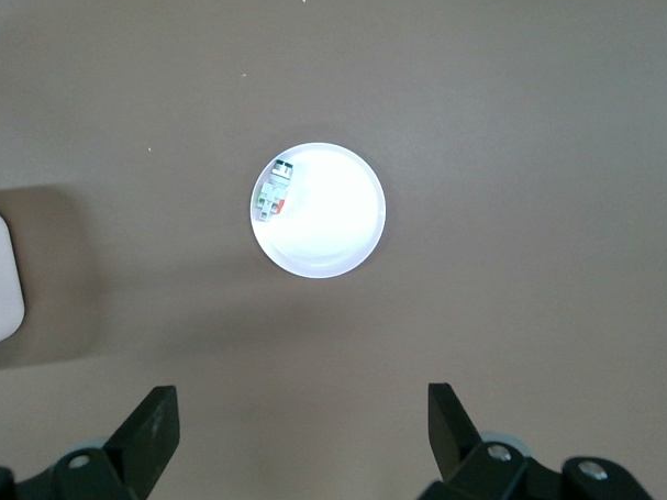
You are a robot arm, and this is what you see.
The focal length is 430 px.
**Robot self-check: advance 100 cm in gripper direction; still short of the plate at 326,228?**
No

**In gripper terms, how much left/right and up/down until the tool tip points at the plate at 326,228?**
Right: 0.9 cm, up: 2.3 cm

